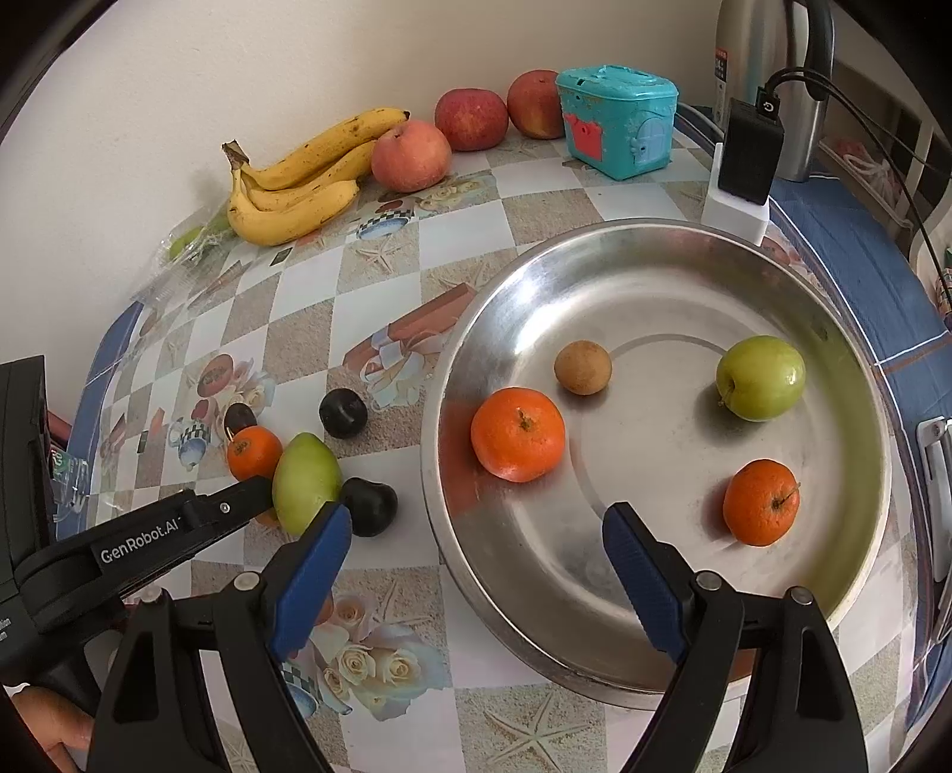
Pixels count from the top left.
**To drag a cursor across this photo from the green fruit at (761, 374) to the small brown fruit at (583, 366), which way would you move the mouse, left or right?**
Left.

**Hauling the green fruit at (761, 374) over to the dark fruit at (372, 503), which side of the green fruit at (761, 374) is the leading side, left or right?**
Left.

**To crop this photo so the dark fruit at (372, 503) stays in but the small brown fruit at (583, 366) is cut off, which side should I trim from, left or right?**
Right.

